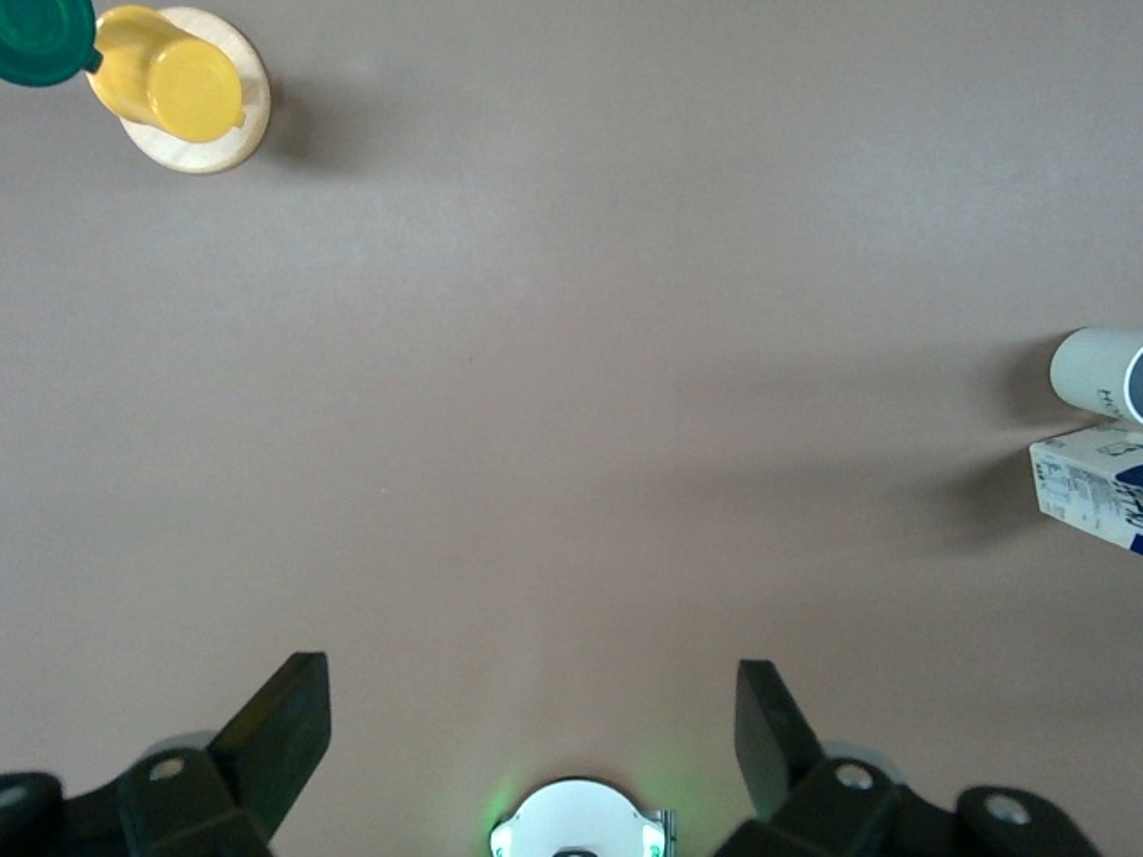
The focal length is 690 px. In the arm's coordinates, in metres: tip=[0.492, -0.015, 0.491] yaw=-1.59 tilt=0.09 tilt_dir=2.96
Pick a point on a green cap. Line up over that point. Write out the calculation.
Green cap: pixel (45, 34)
Going straight down, the gripper lands at: (573, 407)
Offset right in the picture ≈ -0.256 m
Offset up in the picture ≈ 0.234 m
Picture right, in the arm's axes = (cos(yaw), sin(yaw)) = (cos(-1.59), sin(-1.59)) = (-0.019, -1.000)
Picture up, in the arm's axes = (-sin(yaw), cos(yaw)) = (1.000, -0.019)
Move = offset right * picture right + offset up * picture up = -0.256 * (-0.019, -1.000) + 0.234 * (1.000, -0.019) = (0.239, 0.252) m
New position = tip + move = (0.492, -0.015) + (0.239, 0.252) = (0.731, 0.237) m
Distance to move = sqrt(0.239^2 + 0.252^2) = 0.347 m
Lined up to begin with (within 0.02 m)? 0.347 >= 0.02, so no
